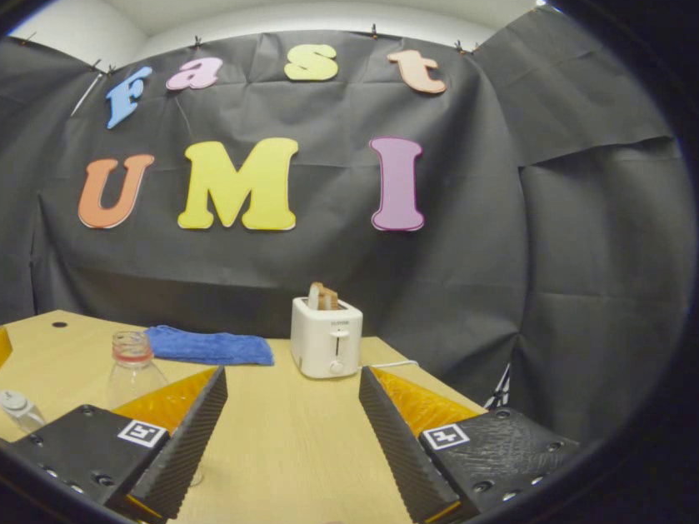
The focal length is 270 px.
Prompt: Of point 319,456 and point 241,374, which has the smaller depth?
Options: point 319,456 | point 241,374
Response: point 319,456

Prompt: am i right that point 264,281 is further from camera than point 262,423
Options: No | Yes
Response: Yes

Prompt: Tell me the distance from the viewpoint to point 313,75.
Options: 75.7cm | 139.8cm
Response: 75.7cm

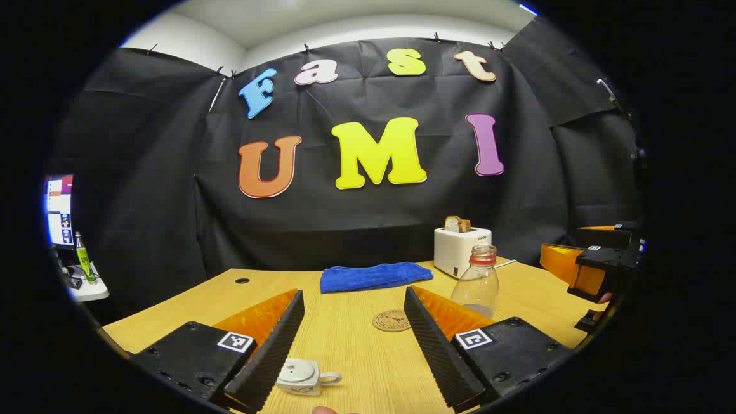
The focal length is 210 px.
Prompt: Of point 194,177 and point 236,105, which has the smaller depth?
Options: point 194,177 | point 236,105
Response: point 194,177

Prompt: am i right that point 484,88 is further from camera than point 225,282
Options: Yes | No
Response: Yes

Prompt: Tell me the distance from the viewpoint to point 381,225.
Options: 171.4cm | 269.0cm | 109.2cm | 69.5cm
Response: 69.5cm

